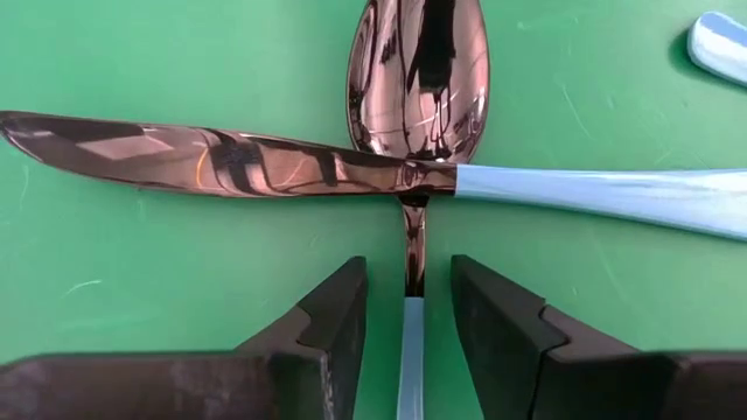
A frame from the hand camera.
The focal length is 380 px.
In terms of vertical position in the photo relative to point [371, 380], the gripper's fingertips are further up.
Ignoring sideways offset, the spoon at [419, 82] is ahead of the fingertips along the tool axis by 0.2 in.
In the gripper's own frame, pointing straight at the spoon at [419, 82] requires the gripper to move up.
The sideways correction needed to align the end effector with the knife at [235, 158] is 1.8 in left.
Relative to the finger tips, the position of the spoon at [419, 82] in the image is higher.
